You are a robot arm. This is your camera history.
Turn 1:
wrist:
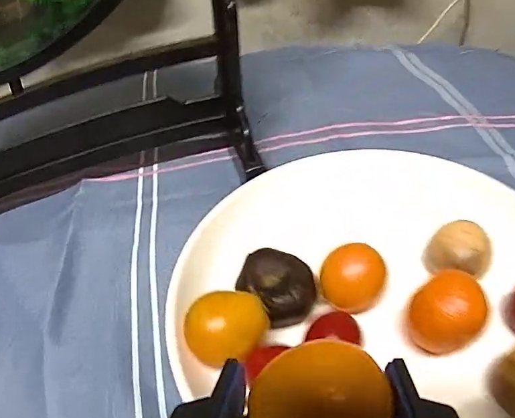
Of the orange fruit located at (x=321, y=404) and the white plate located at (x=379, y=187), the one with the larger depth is the white plate.
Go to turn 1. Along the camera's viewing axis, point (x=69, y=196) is 336 mm out.
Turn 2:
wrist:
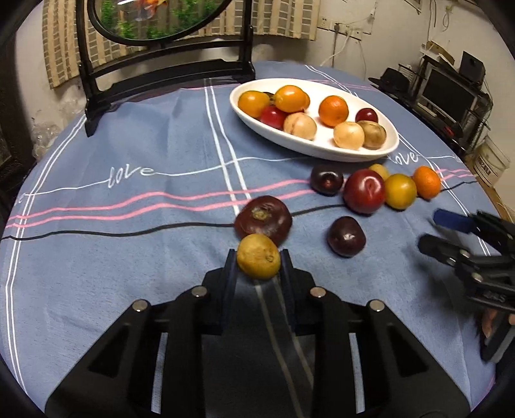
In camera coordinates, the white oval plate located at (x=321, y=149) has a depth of 176 mm.
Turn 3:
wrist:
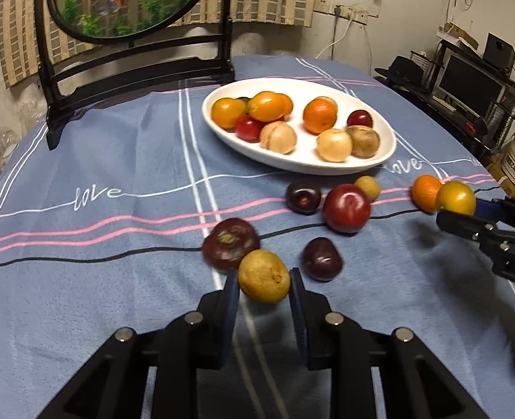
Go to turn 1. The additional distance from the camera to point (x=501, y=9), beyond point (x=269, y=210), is 641 mm.
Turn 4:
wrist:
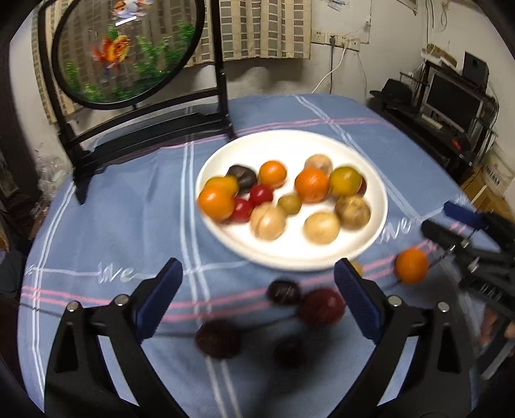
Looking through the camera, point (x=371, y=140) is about 354 mm away.
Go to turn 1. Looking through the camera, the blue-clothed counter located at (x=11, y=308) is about 248 mm away.
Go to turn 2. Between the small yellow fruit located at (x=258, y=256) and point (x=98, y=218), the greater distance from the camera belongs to point (x=98, y=218).
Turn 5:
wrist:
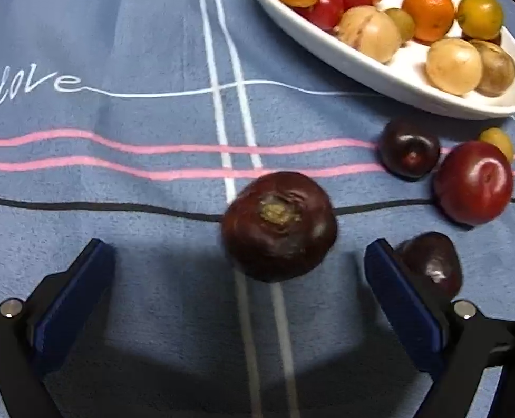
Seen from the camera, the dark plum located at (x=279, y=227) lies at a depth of 113 mm.
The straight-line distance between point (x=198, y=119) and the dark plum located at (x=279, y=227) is 71 mm.
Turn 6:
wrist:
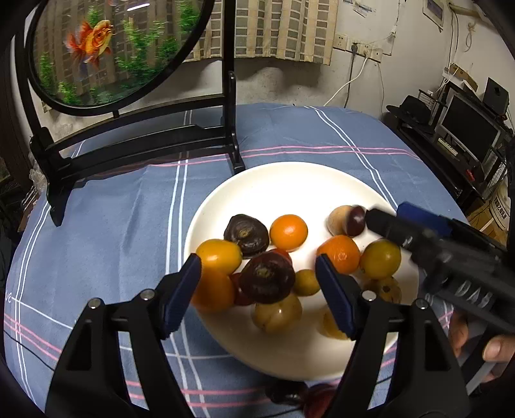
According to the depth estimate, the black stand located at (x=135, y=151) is 262 mm from the camera.
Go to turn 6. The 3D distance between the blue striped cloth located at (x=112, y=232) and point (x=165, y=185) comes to 105 mm.
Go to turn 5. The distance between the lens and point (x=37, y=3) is 177 mm.
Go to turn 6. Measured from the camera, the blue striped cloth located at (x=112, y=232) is 202 mm away.
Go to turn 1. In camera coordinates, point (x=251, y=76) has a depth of 458 mm.
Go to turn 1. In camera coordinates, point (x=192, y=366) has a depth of 186 mm.
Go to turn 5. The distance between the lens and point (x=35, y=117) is 131 mm.
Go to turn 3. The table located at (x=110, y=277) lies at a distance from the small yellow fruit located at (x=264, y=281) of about 125 mm.
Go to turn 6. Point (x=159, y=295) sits 73 mm from the camera.
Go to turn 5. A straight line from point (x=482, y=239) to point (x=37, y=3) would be 351 mm long.
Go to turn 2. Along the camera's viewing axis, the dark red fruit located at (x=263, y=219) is 141 mm out.
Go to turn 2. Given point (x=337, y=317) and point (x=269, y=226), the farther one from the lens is point (x=269, y=226).
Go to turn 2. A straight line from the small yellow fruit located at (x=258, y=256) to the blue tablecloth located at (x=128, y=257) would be 105 mm long.
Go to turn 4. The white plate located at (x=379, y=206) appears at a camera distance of 221 mm.
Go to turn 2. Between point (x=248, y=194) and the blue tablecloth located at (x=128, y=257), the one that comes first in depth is the blue tablecloth located at (x=128, y=257).
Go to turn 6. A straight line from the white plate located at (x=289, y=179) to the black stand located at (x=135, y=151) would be 241 mm long.
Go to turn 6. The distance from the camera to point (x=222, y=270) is 155 mm.
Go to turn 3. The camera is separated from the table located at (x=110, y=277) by 148 mm.
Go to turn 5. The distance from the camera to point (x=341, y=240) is 134 mm.
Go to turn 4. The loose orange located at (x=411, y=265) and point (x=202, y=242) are 243 mm apart.
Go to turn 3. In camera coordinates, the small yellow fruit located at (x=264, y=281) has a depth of 105 mm.
